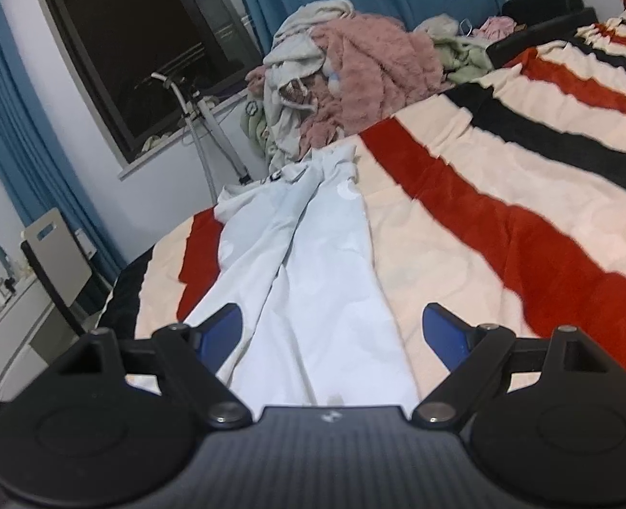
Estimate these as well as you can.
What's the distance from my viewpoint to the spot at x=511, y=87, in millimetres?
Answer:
591 millimetres
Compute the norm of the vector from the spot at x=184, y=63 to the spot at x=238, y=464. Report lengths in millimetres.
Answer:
2036 millimetres
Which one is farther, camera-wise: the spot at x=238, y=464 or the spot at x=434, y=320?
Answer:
the spot at x=434, y=320
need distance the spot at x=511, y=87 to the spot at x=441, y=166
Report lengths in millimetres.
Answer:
307 millimetres
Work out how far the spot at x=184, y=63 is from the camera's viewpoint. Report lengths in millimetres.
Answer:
1648 millimetres
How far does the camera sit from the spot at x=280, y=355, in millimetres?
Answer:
323 millimetres
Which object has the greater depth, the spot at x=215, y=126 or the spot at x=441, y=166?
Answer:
the spot at x=215, y=126
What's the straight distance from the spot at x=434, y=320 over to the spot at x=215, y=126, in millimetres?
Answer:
1474 millimetres
